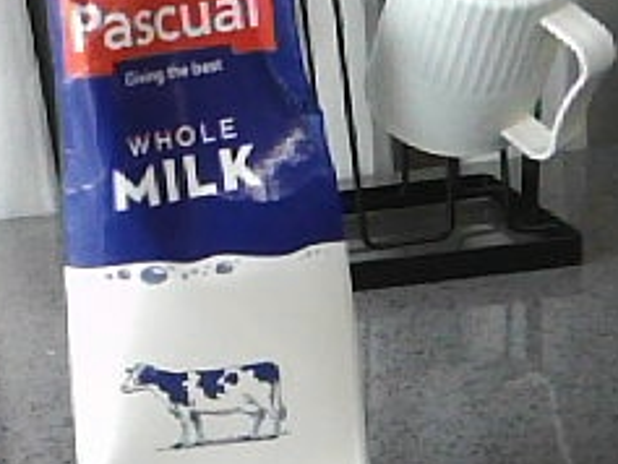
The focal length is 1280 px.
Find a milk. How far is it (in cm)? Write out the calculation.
Pixel: (207, 230)
Edge pixels: (63, 252), (344, 229)
Apparent size = √((344 − 63)² + (252 − 229)²) = 282 px
Real size ≈ 6.6 cm
Distance from the camera = focal length × real size ÷ apparent size = 1280 × 6.6 ÷ 282 = 30.0 cm
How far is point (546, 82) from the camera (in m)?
0.560
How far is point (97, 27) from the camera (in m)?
0.280
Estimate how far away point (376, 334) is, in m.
0.533
